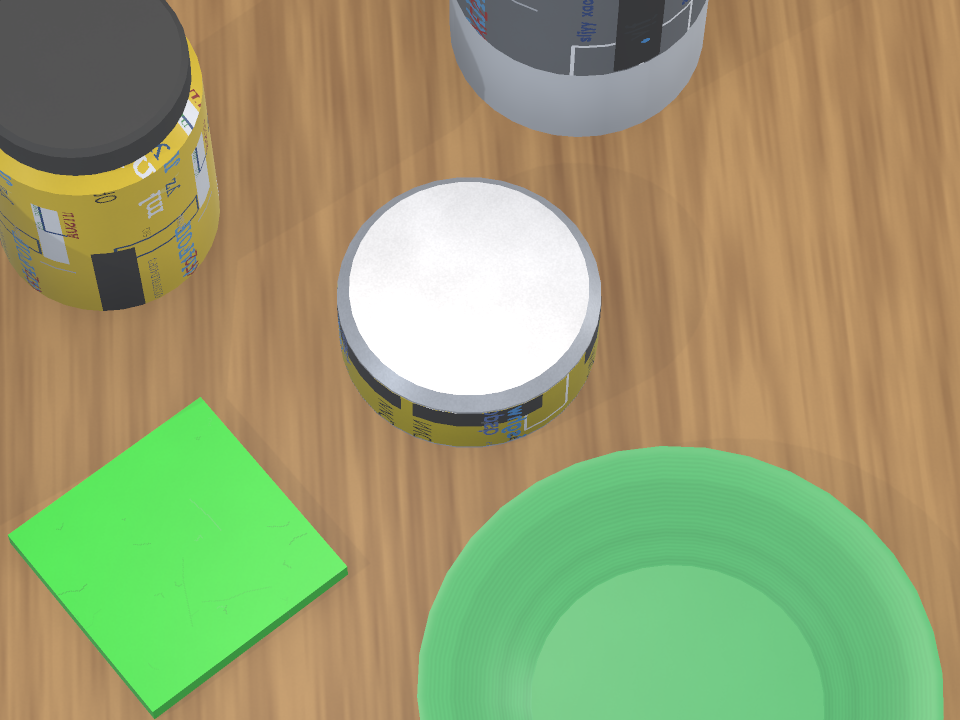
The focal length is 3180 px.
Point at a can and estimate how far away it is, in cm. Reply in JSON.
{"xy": [469, 312], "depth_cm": 101.1}
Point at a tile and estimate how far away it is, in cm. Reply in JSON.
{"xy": [177, 556], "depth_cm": 100.5}
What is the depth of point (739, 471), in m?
1.008
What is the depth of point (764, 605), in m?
1.001
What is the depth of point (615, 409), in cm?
103.5
